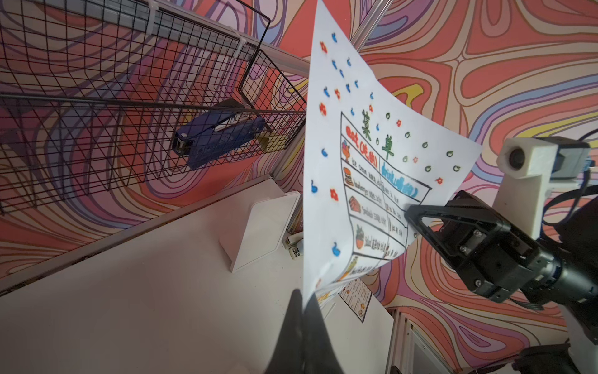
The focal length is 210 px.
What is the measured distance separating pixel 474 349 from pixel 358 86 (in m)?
0.989

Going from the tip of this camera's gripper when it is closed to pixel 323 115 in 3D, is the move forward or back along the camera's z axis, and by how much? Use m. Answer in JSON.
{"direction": "forward", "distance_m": 0.027}

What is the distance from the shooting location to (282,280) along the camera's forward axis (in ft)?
2.052

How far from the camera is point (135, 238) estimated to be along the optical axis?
19.33 inches

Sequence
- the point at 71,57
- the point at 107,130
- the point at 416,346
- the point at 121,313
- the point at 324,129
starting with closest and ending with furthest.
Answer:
the point at 324,129
the point at 71,57
the point at 107,130
the point at 121,313
the point at 416,346

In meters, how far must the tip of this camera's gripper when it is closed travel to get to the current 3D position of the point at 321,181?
0.054

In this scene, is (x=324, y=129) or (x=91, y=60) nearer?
(x=324, y=129)

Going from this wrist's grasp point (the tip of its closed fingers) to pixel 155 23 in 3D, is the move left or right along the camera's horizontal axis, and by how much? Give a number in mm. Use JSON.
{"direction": "left", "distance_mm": 165}

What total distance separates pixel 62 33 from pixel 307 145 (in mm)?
321

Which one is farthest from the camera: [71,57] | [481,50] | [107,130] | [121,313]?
[481,50]

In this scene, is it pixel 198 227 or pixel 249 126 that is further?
pixel 198 227

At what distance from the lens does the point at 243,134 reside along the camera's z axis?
0.973ft

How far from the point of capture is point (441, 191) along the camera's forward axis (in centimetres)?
23.4

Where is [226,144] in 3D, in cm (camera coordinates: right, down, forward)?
(-9.5, -4.8, 27.0)

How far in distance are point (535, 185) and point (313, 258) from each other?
0.846 feet

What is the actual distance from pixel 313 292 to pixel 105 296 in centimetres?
52.2

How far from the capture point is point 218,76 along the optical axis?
16.34 inches

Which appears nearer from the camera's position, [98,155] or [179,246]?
[98,155]

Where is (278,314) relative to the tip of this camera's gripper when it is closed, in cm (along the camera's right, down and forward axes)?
(-5.7, 27.5, 46.3)

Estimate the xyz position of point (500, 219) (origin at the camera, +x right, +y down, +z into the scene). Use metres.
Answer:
(0.207, 0.035, 0.216)

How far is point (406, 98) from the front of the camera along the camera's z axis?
63.3 centimetres

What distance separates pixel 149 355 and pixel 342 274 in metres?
0.479

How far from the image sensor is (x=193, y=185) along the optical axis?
0.607 meters

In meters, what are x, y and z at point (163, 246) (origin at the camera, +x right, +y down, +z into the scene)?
(-0.335, 0.144, 0.511)

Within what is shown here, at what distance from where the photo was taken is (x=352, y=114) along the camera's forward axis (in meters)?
0.156

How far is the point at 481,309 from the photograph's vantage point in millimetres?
675

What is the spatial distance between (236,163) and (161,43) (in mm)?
412
